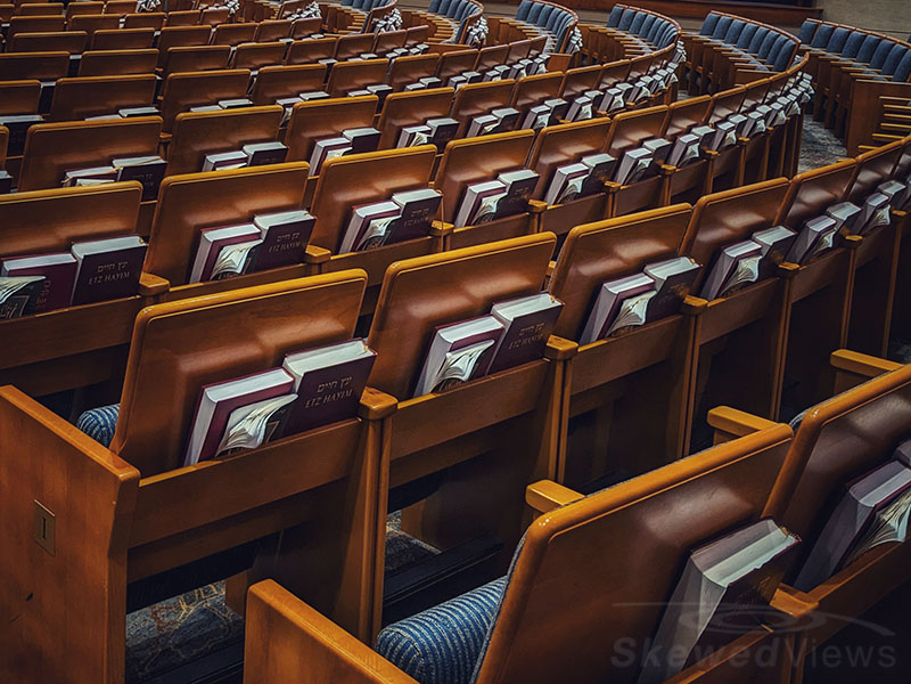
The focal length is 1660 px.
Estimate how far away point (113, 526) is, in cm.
271.9
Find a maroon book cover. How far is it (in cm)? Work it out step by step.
Location: (226, 414)
Opposite edges: (183, 463), (275, 369)
Size in the image = √((275 - 183)² + (463 - 369)²) = 132 px
Physical size ≈ 22.2 cm
Depth = focal length · physical size / size in the image = 1660 · 22.2 / 132 = 279.2 cm
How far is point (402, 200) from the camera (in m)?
4.070
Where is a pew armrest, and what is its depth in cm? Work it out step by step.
Location: (861, 364)
Opposite edges: (829, 358), (900, 367)
Size in the image = √((900 - 829)² + (367 - 358)²) = 72 px
Physical size ≈ 15.5 cm
Depth = focal length · physical size / size in the image = 1660 · 15.5 / 72 = 357.4 cm
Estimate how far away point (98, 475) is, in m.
2.740
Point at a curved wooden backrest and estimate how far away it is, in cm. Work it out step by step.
Location: (220, 355)
Opposite edges: (111, 446), (359, 270)
Size in the image = √((359 - 111)² + (446 - 270)²) = 304 px
Physical size ≈ 51.7 cm
Depth = focal length · physical size / size in the image = 1660 · 51.7 / 304 = 282.3 cm
